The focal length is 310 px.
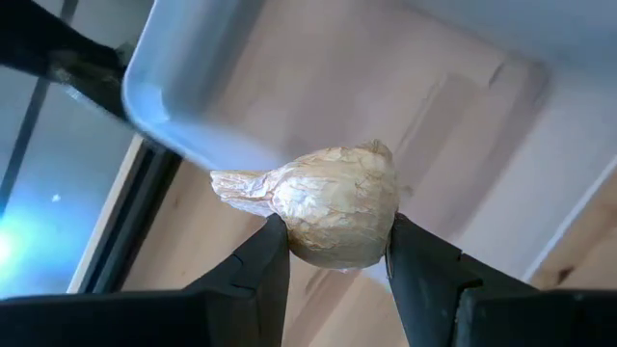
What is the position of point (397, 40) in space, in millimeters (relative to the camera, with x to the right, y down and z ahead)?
(46, -74, 172)

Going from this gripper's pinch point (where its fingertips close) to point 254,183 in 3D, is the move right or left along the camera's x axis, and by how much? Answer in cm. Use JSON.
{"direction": "left", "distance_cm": 3.2}

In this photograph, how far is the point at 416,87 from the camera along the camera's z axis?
172 mm

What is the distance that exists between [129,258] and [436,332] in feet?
0.76

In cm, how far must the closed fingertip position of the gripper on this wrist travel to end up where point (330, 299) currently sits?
11.0

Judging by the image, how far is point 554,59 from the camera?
0.15 meters

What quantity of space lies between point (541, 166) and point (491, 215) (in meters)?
0.04

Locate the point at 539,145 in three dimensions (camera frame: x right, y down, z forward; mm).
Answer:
(117, -15, 161)

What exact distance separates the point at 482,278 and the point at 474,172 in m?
0.12

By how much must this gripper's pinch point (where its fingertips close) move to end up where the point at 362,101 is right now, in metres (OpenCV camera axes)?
(0.017, -0.060, 0.071)

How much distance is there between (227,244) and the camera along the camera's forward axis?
0.704 feet

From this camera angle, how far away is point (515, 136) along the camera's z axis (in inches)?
6.41

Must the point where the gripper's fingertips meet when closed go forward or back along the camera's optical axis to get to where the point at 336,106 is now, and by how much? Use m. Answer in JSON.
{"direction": "forward", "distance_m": 0.075}

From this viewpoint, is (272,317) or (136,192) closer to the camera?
(272,317)

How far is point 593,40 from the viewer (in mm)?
145

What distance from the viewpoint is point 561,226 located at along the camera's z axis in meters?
0.16

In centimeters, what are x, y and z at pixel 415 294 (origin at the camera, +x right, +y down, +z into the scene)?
(2.6, 3.0, 7.9)

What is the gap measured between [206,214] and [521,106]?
0.20 meters

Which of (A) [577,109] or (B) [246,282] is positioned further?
(A) [577,109]

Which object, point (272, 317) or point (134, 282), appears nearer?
point (272, 317)

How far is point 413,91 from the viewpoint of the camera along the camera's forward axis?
173 mm

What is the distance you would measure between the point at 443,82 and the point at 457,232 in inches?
3.30

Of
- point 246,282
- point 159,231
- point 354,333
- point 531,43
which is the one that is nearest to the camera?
point 246,282

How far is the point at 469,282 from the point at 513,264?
13.8cm

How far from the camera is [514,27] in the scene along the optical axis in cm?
15.4

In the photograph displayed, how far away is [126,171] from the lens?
213 millimetres

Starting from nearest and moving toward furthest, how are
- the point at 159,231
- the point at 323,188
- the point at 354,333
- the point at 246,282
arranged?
the point at 246,282 < the point at 323,188 < the point at 354,333 < the point at 159,231
